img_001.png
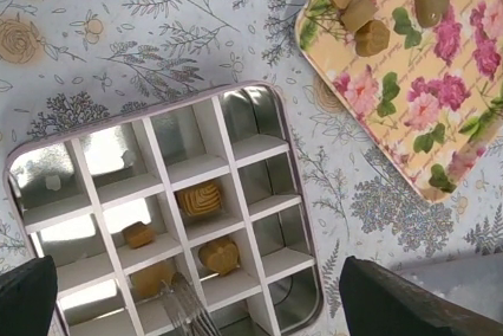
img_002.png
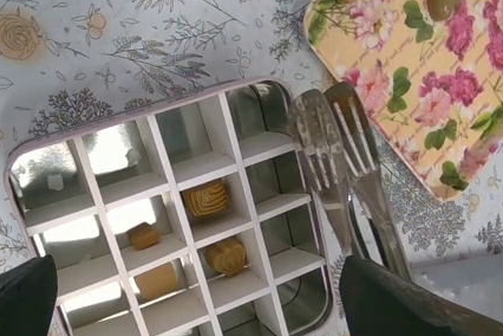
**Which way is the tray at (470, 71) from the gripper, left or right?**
right

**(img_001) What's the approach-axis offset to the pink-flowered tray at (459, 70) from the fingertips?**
roughly 29.2 cm

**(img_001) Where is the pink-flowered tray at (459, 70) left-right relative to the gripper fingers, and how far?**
right: 22.3 cm

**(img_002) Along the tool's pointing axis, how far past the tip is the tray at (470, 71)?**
roughly 28.2 cm

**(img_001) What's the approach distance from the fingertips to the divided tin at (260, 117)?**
roughly 19.7 cm

